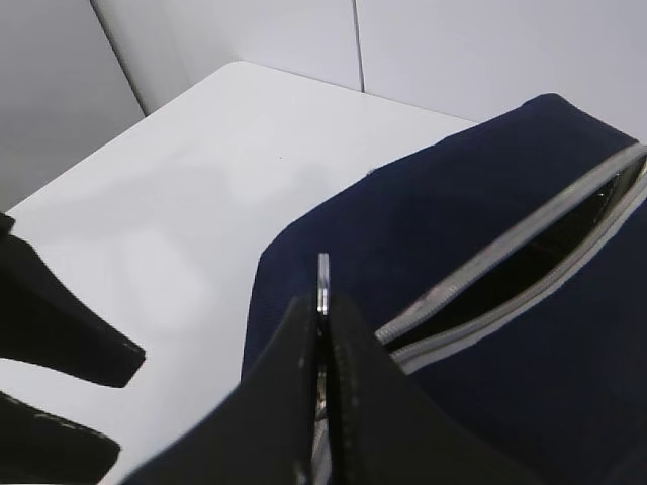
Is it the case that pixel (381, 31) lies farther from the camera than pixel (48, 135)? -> no
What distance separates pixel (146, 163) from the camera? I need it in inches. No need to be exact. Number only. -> 25
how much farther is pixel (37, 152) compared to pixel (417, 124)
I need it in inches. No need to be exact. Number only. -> 17
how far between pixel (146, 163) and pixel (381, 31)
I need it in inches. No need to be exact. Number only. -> 14
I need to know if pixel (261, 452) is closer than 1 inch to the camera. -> no
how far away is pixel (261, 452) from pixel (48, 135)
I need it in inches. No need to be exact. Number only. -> 46
